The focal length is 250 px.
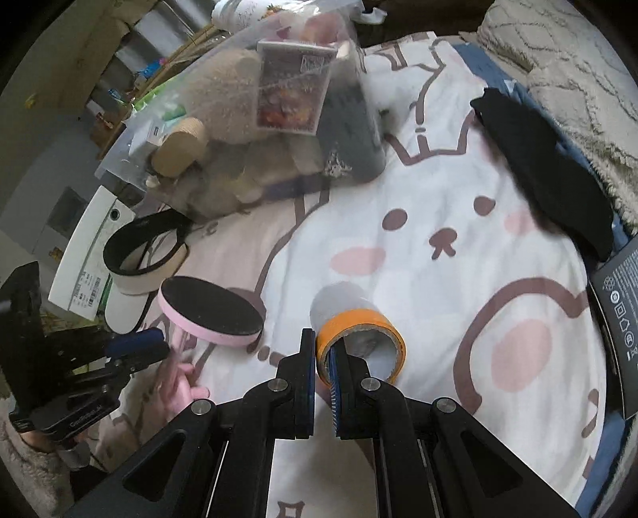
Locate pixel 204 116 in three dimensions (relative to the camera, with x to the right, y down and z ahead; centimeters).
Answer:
(-11.3, -15.2, 18.2)

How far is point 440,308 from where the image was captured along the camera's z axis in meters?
0.155

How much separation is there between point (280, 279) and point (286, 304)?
27 millimetres

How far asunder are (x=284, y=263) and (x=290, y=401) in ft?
0.551

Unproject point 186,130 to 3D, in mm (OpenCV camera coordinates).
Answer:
(-131, -141, 184)

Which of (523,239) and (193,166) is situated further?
(193,166)

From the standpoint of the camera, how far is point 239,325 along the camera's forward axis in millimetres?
185

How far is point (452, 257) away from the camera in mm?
164

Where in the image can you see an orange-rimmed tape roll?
[359,339]

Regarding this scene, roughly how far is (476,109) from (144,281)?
1.530 ft

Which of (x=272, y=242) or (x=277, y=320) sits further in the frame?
(x=272, y=242)

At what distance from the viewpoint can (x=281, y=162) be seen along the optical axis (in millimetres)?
241

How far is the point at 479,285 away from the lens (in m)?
0.146

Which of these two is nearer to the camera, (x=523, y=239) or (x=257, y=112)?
(x=523, y=239)

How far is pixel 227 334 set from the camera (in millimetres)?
166

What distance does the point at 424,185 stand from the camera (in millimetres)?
211

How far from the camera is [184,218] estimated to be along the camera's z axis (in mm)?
380

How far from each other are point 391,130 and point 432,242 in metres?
0.189
